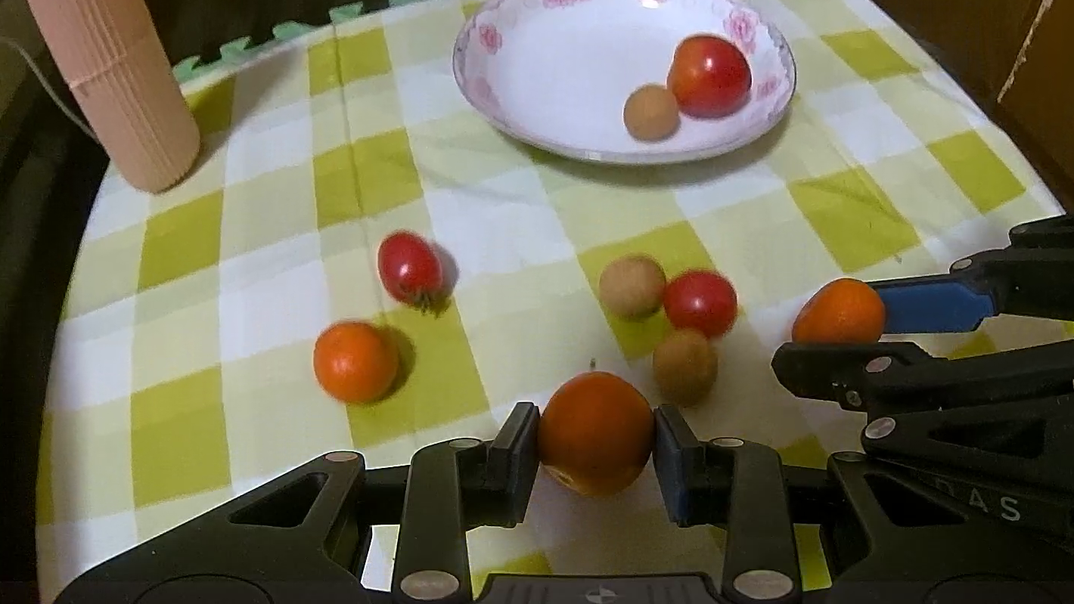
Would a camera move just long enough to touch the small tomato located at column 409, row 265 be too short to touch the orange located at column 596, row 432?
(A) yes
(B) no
(B) no
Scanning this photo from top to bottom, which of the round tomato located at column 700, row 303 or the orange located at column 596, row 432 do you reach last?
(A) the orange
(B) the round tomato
(A) the orange
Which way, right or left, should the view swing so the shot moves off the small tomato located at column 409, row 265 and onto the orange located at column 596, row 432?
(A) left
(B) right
(B) right
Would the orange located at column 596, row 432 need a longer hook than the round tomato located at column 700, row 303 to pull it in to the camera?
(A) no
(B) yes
(A) no
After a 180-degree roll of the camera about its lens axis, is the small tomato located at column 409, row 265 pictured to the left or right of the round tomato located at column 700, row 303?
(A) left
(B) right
(B) right
